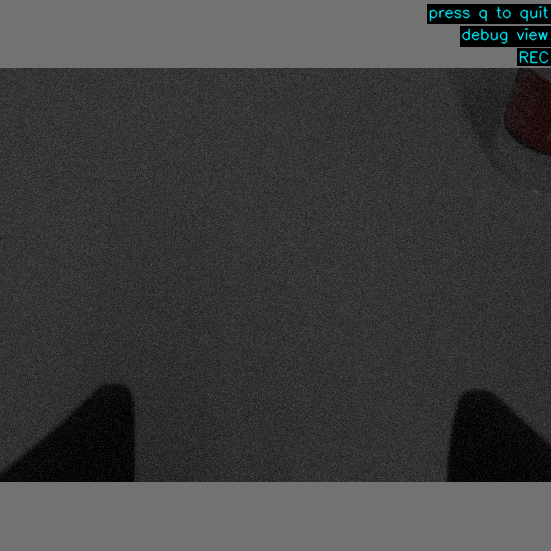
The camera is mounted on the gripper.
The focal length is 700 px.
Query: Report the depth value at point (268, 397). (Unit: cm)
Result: 37.5
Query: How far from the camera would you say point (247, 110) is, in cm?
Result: 51.7
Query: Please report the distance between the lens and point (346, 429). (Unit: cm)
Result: 36.4
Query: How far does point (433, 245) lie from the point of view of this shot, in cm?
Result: 43.5
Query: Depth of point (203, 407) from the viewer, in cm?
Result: 37.3
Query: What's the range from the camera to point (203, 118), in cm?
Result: 51.3
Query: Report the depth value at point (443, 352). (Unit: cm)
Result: 38.9
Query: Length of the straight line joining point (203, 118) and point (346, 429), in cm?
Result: 26.1
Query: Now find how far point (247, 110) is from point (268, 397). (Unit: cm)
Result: 23.5
